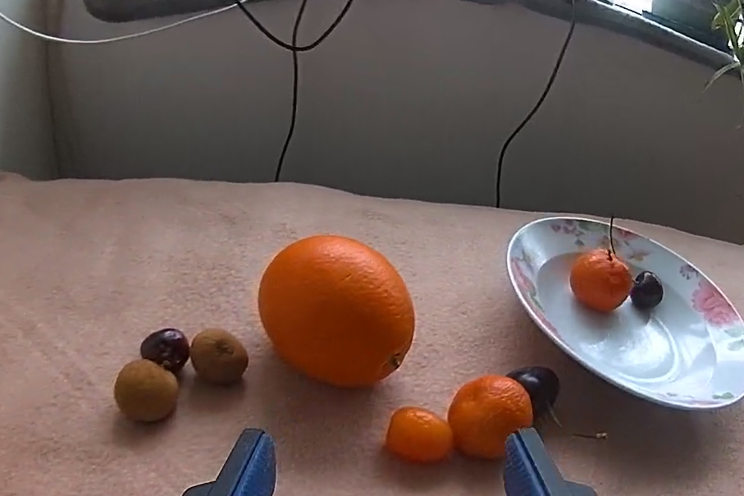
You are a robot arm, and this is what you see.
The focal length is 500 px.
Q: A crop window is centered on the dark cherry seen at [164, 346]. To re-center it on the large orange seen at [333, 302], which way should it slide, left or right?
A: right
Q: Of the dark cherry seen at [164, 346] or the large orange seen at [333, 302], which one would someone be wrong to call the one on the right in this photo?
A: the dark cherry
